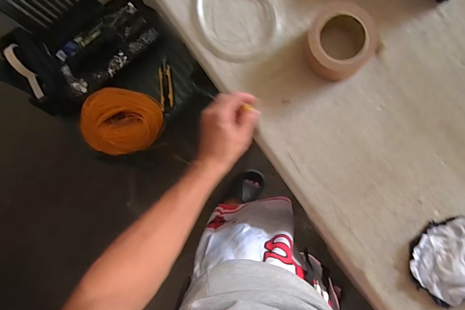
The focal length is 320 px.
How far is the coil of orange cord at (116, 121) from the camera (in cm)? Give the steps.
Endpoints: (79, 120), (164, 120)
True size ≈ 22.8 cm
Size in the image = 164 - 79 = 85 px
Distance from the camera = focal length * true size / size in the image = 320 * 22.8 / 85 = 85.8 cm
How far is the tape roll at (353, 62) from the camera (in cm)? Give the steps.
Endpoints: (341, 1), (341, 80)
True size ≈ 13.2 cm
Size in the image = 80 - 1 = 79 px
Distance from the camera = focal length * true size / size in the image = 320 * 13.2 / 79 = 53.5 cm
